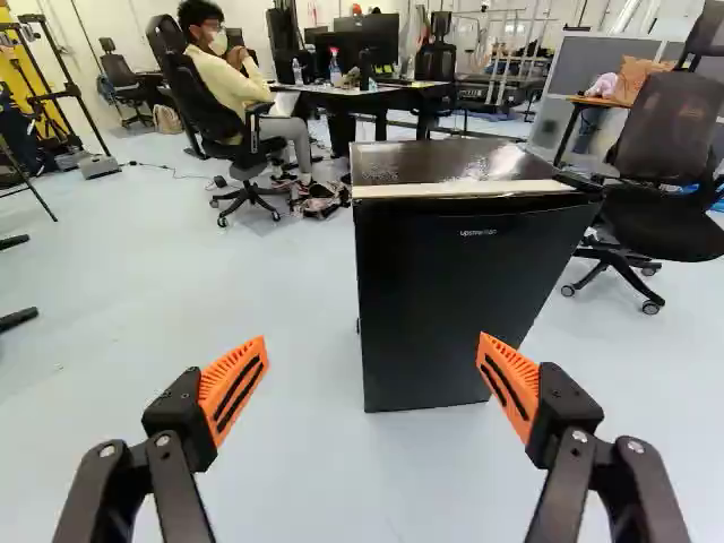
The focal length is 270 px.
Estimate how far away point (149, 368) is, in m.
1.117
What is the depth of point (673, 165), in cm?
119.3
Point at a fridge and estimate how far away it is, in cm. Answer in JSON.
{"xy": [458, 299], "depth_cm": 62.0}
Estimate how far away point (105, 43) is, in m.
3.979
